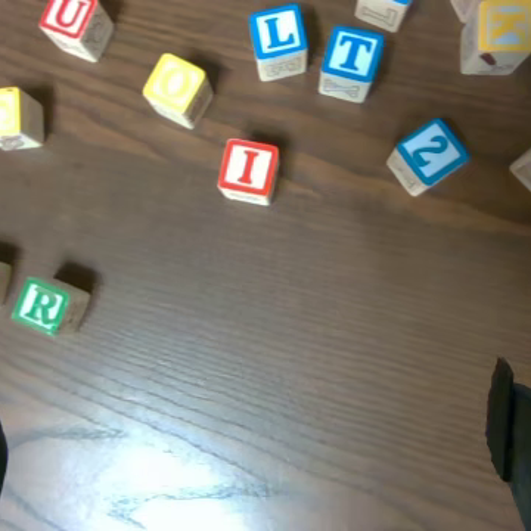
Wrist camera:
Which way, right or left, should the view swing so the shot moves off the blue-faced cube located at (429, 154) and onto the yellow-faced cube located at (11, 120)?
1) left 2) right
1
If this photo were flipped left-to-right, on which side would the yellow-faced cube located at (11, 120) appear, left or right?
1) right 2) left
1
